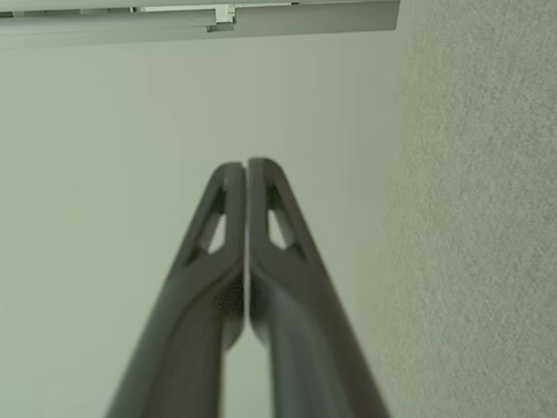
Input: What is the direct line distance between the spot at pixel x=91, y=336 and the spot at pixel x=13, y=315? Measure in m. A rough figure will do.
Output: 0.15 meters
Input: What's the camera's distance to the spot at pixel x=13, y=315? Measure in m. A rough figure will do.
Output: 1.04 meters
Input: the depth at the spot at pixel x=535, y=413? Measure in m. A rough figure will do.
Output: 0.25 meters
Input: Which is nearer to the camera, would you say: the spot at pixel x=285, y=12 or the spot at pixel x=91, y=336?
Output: the spot at pixel x=285, y=12
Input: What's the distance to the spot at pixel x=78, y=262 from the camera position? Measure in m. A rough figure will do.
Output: 0.97 meters
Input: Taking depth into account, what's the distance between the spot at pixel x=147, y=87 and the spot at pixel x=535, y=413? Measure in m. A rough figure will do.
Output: 0.65 meters
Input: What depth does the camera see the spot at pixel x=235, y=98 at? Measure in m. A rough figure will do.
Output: 0.80 meters
